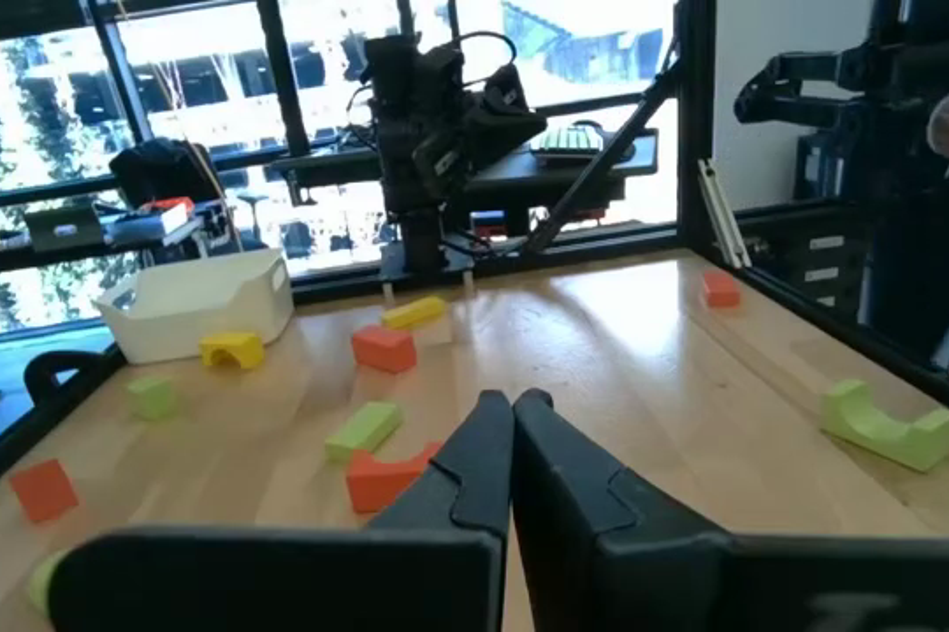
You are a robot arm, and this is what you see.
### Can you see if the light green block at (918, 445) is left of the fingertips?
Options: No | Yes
No

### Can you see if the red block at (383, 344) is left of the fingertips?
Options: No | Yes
Yes

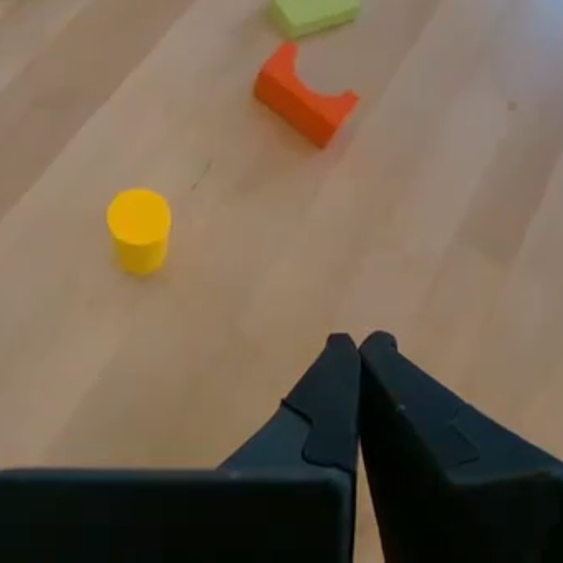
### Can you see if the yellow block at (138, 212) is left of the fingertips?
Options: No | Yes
Yes

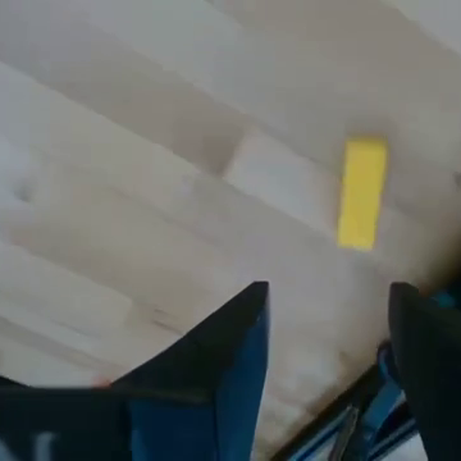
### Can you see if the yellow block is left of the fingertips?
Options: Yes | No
No

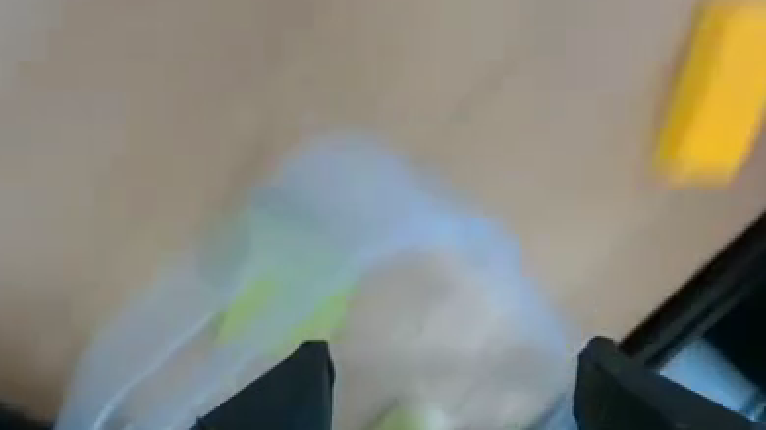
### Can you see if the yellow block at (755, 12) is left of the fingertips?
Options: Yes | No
No

